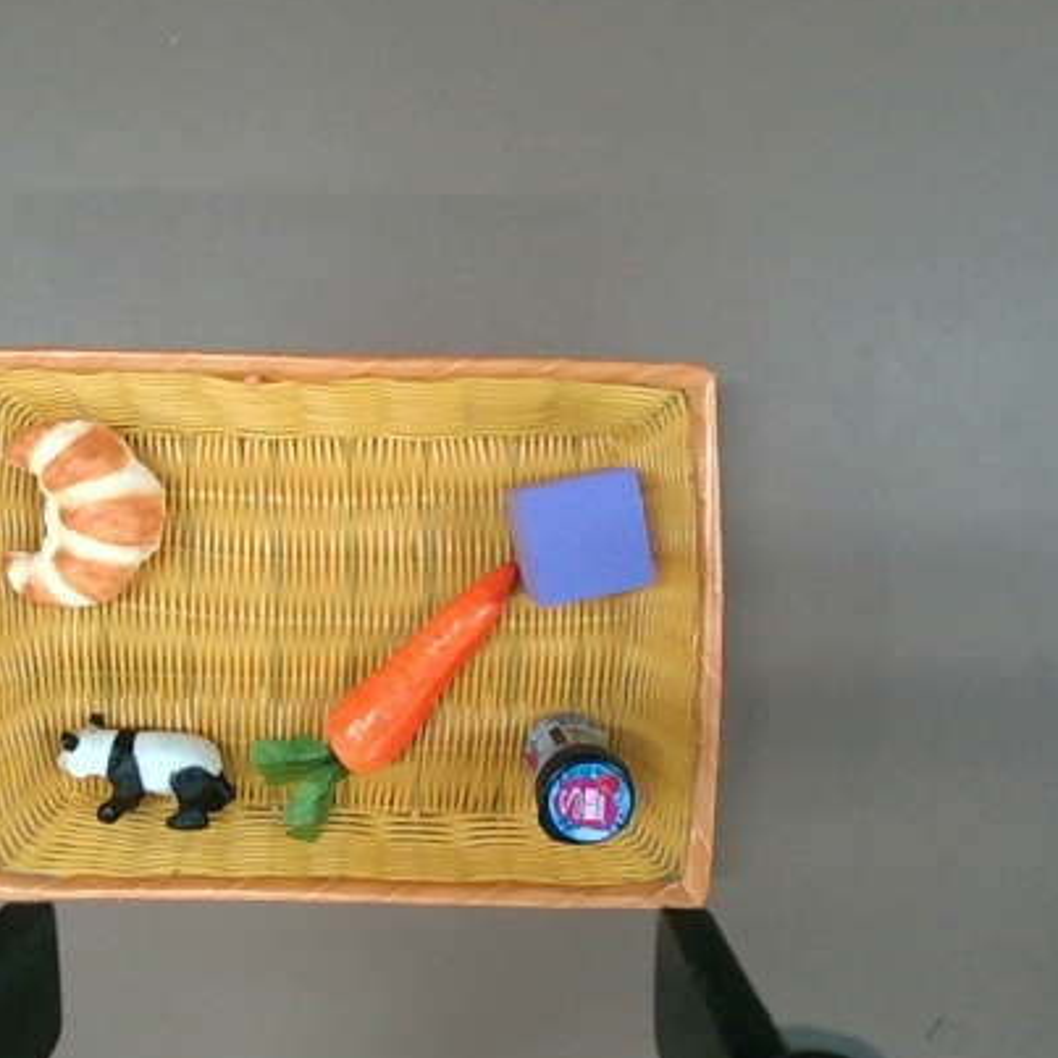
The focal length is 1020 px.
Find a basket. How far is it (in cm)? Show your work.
Location: (334, 481)
Opposite edges: (319, 900), (324, 359)
Size in the image = √((324 - 319)² + (900 - 359)²) = 541 px
True size ≈ 28.0 cm
Depth = focal length · true size / size in the image = 1020 · 28.0 / 541 = 52.8 cm
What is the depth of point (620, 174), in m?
0.558
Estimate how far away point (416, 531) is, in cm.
57.4
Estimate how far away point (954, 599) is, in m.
0.588
